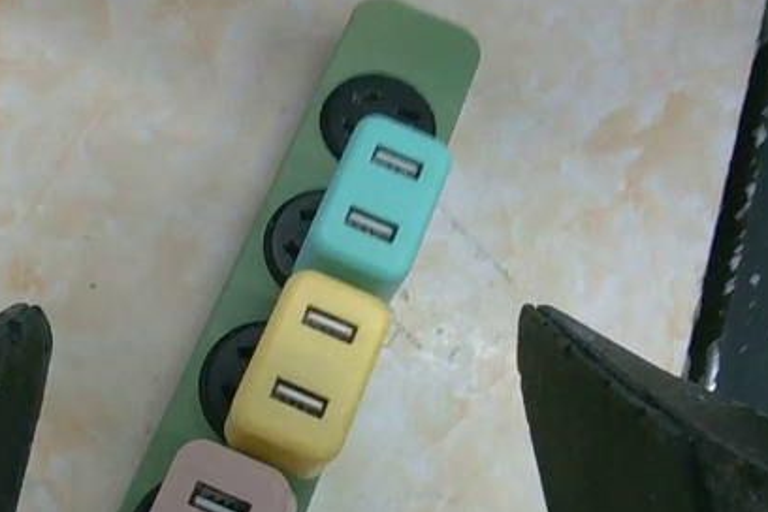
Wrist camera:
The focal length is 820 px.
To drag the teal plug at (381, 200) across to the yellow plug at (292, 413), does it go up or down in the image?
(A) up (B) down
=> (B)
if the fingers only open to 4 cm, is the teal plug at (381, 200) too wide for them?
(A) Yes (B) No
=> (B)
